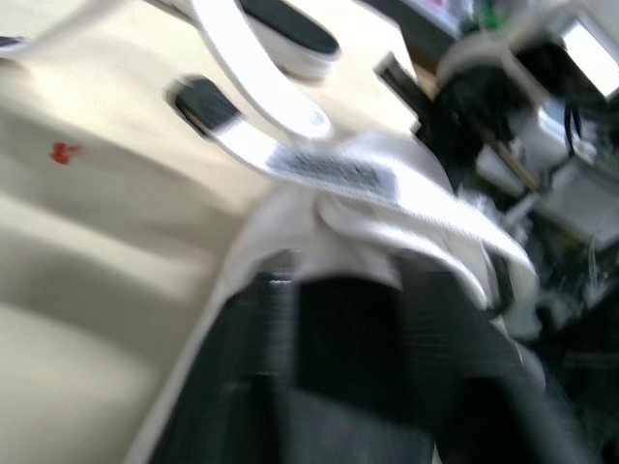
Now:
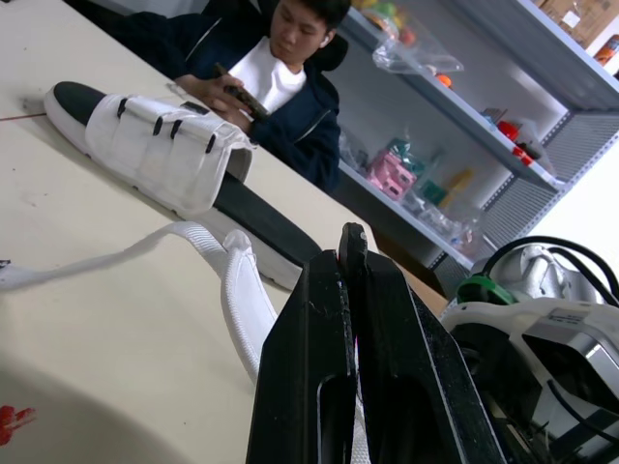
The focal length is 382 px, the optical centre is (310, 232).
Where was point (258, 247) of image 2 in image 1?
[265, 34]
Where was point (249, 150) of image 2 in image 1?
out of view
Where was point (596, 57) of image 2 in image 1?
out of view
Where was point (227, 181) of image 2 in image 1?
out of view
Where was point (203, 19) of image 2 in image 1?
out of view
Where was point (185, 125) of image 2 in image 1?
out of view
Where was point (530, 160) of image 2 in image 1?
out of view
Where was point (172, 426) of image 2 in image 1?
[196, 166]
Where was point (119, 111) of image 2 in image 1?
out of view
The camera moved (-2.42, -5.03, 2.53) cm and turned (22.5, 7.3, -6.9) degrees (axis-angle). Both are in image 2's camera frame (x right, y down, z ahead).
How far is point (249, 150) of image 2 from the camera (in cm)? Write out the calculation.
Match in image 1: out of view, so can't triangulate
Depth by eye ≈ 34.9 cm
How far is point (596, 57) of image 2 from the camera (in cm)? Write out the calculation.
Match in image 1: out of view, so can't triangulate
Depth by eye ≈ 137.4 cm
